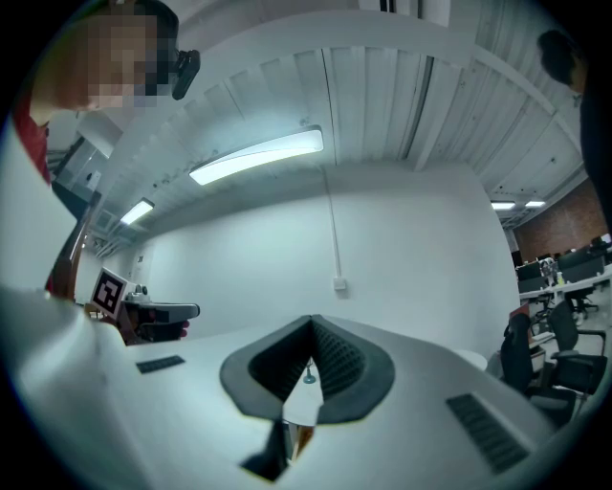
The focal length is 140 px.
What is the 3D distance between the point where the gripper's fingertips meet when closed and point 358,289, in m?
1.076

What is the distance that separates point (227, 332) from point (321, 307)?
3.117 ft

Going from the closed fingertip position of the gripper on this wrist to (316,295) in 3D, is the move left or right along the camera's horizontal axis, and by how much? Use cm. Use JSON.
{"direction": "right", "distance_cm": 6.1}

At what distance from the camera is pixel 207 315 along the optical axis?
4.062 ft

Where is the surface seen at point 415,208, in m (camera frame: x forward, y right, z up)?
(1.186, 1.023, 0.339)

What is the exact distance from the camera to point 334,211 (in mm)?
1346

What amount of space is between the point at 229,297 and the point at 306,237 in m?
0.959

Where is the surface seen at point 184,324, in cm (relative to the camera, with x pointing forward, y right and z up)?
(18.9, -22.4, -14.6)

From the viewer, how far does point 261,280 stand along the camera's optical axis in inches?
49.27

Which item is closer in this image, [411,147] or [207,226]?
[411,147]

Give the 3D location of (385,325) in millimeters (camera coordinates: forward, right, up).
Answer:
(922, 574, -620)

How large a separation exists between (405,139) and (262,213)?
178.1 cm

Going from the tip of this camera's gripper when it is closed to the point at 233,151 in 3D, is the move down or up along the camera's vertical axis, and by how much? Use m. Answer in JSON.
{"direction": "up", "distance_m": 0.767}

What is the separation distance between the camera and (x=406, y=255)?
3.498 feet

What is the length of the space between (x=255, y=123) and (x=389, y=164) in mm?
1475

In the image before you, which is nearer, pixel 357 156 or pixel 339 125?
pixel 339 125

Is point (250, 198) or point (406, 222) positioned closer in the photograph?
point (406, 222)

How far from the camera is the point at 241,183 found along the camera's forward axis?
68.49 inches

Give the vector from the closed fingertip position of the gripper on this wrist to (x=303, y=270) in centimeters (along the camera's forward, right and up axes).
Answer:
(110.1, -4.1, -17.7)

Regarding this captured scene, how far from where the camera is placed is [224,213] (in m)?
1.664

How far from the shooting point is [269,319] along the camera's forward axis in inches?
43.97

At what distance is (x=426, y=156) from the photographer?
44.25 inches

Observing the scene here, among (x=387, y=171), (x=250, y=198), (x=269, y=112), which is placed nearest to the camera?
(x=269, y=112)

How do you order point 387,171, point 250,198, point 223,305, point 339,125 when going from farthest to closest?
point 250,198
point 387,171
point 223,305
point 339,125

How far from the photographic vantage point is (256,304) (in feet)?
3.879

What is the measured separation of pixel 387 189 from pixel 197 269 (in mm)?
2321

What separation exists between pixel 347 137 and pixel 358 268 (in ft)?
4.166
